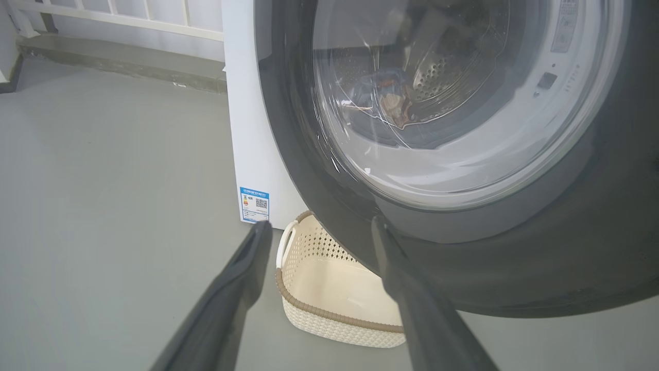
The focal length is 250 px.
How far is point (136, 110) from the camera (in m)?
0.955
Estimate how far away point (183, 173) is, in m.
0.736
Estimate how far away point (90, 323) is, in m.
0.413
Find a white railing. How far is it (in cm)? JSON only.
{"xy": [177, 27], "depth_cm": 101.7}
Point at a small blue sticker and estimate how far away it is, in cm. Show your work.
Pixel: (255, 199)
Opposite edges: (241, 204), (269, 204)
Span in pixels = 269 − 241 = 28 px
Real span ≈ 6.7 cm
Distance from the camera = focal length × real span ÷ span in pixels = 250 × 6.7 ÷ 28 = 59.8 cm
